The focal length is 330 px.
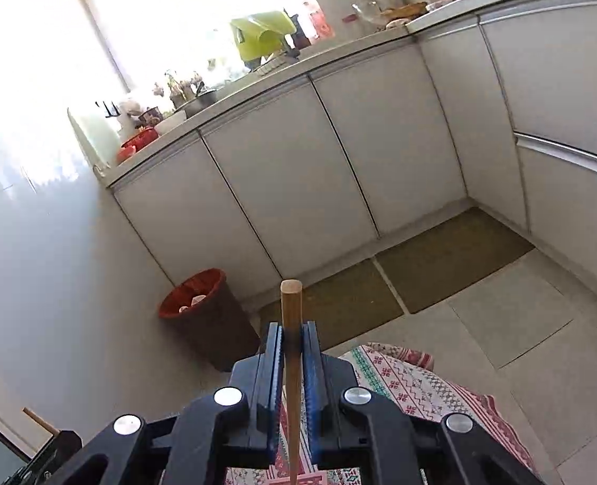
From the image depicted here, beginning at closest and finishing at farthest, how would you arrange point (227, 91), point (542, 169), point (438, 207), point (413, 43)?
point (542, 169) → point (413, 43) → point (438, 207) → point (227, 91)

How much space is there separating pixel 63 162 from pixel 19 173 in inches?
8.74

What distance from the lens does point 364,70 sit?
955 mm

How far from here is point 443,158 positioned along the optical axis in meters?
1.095

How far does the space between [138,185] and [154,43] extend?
94.3 cm

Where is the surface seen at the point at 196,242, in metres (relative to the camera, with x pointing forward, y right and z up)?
(1.151, -0.371, 0.002)

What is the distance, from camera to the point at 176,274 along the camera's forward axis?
1.200 m

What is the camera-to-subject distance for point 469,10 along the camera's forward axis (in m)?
0.542

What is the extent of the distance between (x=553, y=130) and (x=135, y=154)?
121.6 cm

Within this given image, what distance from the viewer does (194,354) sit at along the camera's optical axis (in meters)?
1.123

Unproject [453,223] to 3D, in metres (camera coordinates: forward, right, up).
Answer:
(1.192, 0.616, 0.078)

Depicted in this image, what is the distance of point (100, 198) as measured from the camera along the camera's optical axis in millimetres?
961

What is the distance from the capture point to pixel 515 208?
33.39 inches

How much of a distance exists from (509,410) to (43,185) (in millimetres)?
1287

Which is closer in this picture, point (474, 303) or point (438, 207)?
point (474, 303)

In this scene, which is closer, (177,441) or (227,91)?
(177,441)

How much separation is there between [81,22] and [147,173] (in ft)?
3.729

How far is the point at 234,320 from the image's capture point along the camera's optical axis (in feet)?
3.402

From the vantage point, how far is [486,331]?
729mm

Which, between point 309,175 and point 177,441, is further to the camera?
point 309,175

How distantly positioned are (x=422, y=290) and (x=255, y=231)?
608 mm

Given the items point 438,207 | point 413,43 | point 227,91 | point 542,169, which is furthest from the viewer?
point 227,91

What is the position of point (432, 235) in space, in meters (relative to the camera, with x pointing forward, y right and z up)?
(1.196, 0.524, 0.030)
